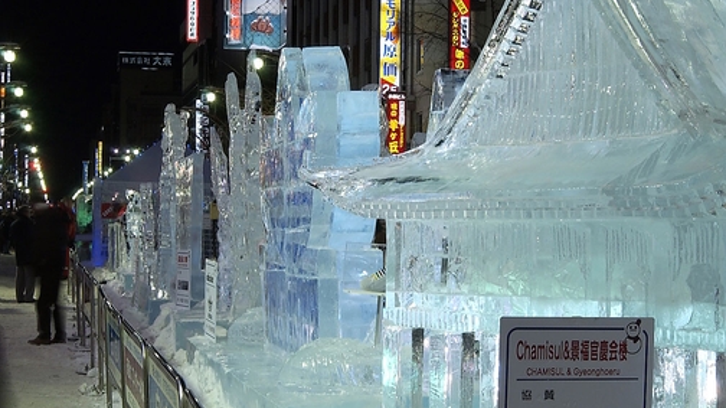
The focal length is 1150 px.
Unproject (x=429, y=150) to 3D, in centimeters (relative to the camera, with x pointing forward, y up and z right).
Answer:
(641, 30, 37)

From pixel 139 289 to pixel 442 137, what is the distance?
13.0 metres

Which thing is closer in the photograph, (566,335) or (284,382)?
(566,335)

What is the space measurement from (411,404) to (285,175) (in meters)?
4.97

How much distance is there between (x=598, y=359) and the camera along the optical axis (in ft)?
13.5

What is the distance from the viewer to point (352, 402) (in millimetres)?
7738

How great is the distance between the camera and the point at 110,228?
1210 inches

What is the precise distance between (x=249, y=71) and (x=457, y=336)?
24.8ft

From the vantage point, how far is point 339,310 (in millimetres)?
9280

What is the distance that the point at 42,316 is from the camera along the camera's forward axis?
17621 mm

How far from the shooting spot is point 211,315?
11.3 metres

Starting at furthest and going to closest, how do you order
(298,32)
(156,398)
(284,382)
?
(298,32)
(284,382)
(156,398)

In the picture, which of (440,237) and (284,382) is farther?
(284,382)

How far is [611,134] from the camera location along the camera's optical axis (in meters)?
5.37

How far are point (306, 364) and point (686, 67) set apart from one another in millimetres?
4402

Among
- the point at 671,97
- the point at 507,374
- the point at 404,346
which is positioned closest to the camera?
the point at 507,374

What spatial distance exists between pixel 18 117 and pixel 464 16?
45.1m

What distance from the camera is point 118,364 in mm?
10008

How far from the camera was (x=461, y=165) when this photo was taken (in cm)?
592

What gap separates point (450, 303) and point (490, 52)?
144 centimetres

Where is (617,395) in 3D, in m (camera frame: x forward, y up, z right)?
(4.10, -0.69, 0.91)

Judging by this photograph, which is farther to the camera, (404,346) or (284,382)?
(284,382)

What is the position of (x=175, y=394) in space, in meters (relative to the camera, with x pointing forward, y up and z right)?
(5.89, -0.97, -0.95)
